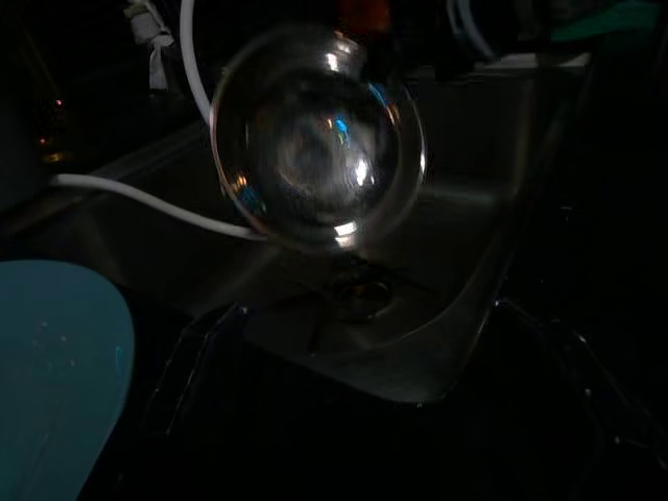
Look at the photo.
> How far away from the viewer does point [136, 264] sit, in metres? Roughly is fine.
0.42 meters
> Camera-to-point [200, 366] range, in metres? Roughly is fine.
0.08 meters
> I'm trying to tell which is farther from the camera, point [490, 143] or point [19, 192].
Point [490, 143]
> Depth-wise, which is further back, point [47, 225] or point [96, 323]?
Point [47, 225]
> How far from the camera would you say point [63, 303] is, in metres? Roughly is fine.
0.18 meters
